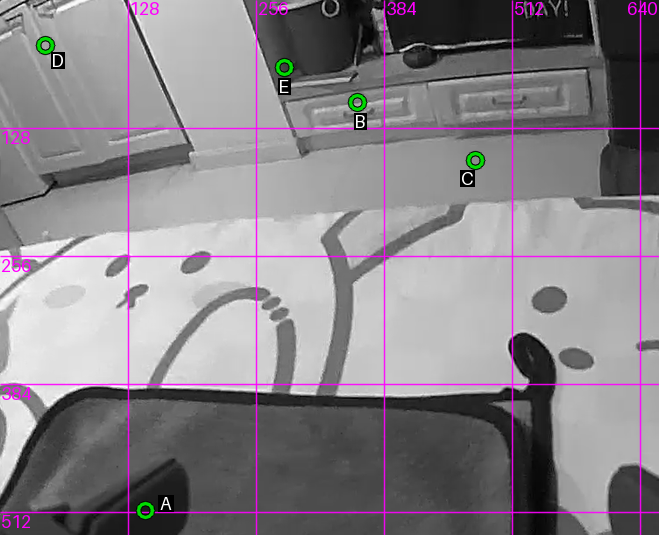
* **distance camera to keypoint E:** 7 feet.
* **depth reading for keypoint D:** 8 feet.
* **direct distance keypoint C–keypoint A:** 6 feet.
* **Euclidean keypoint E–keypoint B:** 1 foot.
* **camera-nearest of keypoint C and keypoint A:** Keypoint A.
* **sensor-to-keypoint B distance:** 7 feet.
